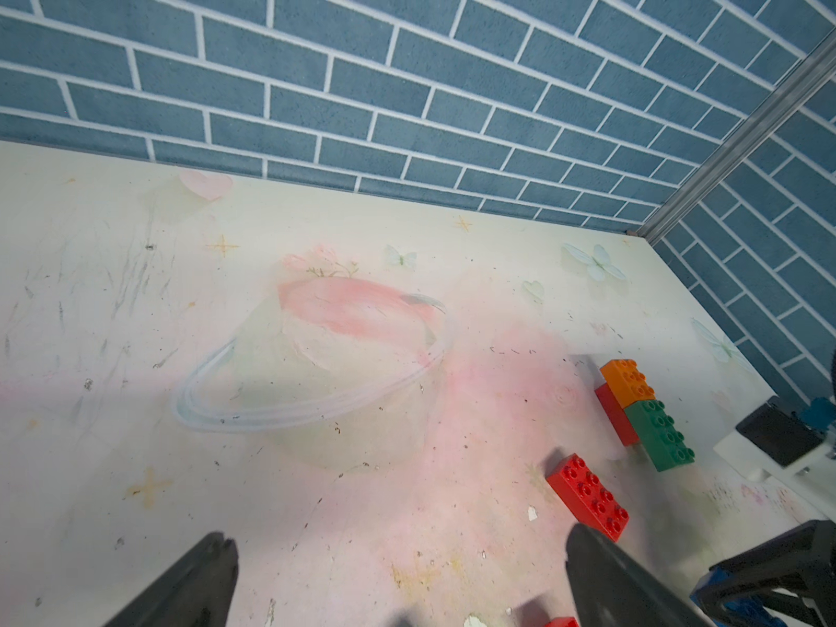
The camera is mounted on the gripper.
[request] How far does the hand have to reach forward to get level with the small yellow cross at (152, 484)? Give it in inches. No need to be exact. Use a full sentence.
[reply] Depth-wise, along the approach, the small yellow cross at (152, 484) lies in front of the fingers by 4 inches.
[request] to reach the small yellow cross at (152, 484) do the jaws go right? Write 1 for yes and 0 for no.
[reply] 0
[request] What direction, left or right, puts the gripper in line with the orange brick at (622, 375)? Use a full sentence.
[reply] To grasp the orange brick at (622, 375), the jaws have to slide right.
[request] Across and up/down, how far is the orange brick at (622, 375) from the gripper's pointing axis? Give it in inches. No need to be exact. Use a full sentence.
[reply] Aligning the claw with the orange brick at (622, 375) in the gripper's own frame takes 9 inches right and 5 inches down.
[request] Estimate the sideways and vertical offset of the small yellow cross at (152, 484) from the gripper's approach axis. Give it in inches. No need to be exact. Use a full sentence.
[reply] Aligning the claw with the small yellow cross at (152, 484) in the gripper frame takes 6 inches left and 4 inches down.
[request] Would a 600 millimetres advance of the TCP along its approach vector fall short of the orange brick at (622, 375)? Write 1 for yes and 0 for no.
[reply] 0
